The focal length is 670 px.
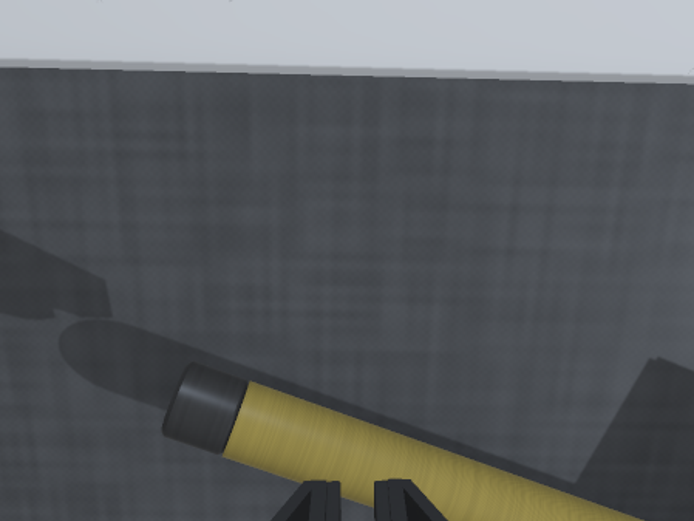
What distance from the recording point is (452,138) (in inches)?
5.75

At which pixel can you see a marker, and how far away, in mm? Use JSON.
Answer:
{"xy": [444, 476], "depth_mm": 149}

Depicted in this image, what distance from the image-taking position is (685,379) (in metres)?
0.16

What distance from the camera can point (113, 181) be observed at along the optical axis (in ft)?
0.49

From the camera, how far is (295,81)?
0.14 m

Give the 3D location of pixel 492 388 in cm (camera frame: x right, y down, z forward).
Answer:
(3.5, 3.1, 16.0)

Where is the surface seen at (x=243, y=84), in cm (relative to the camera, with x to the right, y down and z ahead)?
(-2.2, -3.7, 14.3)

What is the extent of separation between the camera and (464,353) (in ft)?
0.52

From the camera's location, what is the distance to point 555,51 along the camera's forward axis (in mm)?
145

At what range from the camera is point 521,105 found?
0.14 meters

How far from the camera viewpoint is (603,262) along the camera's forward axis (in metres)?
0.15
